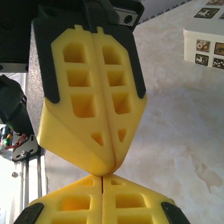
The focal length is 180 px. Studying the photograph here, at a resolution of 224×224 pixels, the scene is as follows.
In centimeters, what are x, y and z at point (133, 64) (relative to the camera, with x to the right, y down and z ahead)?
(1.1, -2.4, 9.4)

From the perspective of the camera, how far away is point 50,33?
0.242 feet

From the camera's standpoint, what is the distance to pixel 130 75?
0.297ft

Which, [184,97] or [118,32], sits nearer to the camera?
[118,32]

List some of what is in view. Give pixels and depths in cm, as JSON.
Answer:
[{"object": "white picture box", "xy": [216, 44], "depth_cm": 37.7}]

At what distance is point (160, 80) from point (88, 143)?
401 mm

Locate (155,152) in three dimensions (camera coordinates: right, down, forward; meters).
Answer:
(0.079, 0.074, 0.339)

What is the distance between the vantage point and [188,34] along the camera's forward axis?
40.1cm

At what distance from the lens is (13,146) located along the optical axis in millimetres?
428

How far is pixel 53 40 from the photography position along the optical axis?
74mm

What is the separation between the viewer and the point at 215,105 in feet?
1.199

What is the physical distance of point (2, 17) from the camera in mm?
83

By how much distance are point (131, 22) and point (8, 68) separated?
89 mm

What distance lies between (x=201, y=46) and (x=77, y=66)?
404 mm

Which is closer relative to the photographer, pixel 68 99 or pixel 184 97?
pixel 68 99

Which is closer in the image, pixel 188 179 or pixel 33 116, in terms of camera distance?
pixel 33 116

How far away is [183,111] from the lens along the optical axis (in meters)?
0.377

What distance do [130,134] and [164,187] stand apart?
255 mm
